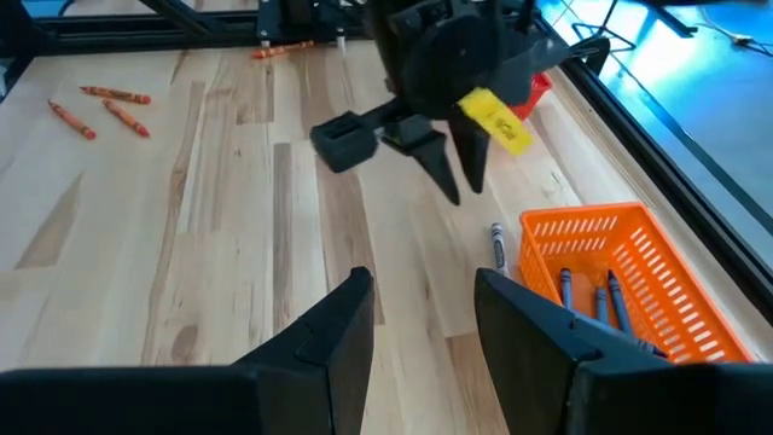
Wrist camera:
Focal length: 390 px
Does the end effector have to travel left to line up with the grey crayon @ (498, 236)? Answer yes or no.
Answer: No.
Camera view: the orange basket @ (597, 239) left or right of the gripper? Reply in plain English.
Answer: In this image, the orange basket @ (597, 239) sits on the gripper's right.
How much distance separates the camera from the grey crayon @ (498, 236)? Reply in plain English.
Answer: The range from the camera to the grey crayon @ (498, 236) is 366 millimeters.
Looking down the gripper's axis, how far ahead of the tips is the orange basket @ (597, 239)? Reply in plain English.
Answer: The approach depth from the fingertips to the orange basket @ (597, 239) is about 223 millimeters.
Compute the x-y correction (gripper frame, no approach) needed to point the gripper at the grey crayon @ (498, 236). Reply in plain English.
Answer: In gripper coordinates, pointing the fingers straight at the grey crayon @ (498, 236) calls for a shift of 86 millimeters right and 90 millimeters down.
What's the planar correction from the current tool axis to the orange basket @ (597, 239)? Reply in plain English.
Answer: Aligning the claw with the orange basket @ (597, 239) in gripper coordinates takes 170 millimeters right and 86 millimeters down.
